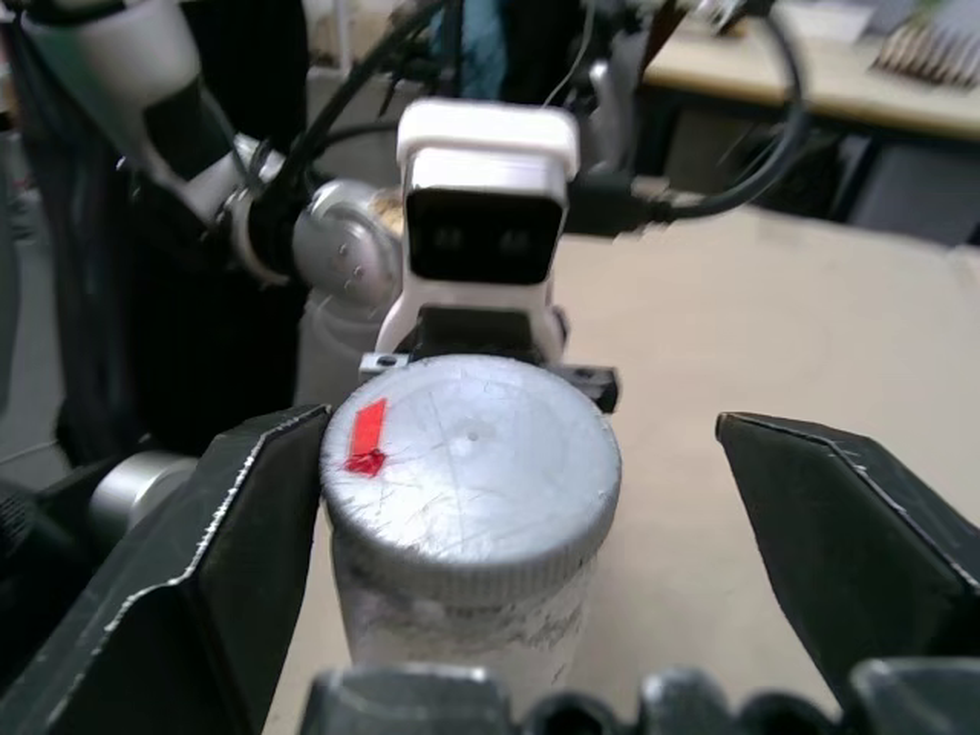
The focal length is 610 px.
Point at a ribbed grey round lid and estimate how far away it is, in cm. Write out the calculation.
Position in the image: (487, 504)
Edge pixels: (322, 480), (619, 480)
Span in pixels = 619 - 322 = 297 px
Physical span ≈ 4.4 cm
Depth = focal length × physical span / span in pixels = 610 × 4.4 / 297 = 9.0 cm
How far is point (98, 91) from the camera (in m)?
0.289
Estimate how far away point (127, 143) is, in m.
0.311
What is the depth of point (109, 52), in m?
0.277
